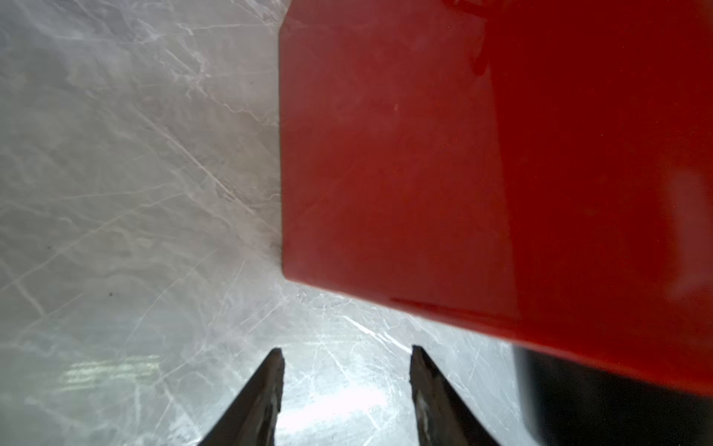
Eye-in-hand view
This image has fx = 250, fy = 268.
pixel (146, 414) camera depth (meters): 0.135
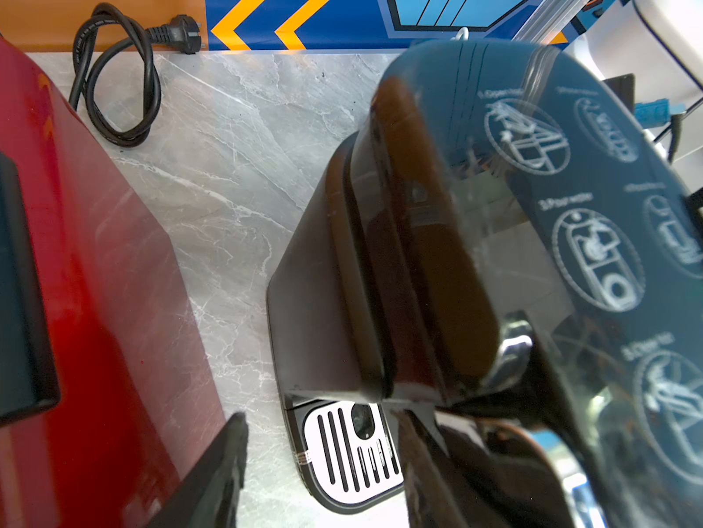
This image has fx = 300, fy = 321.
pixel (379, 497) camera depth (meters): 0.262
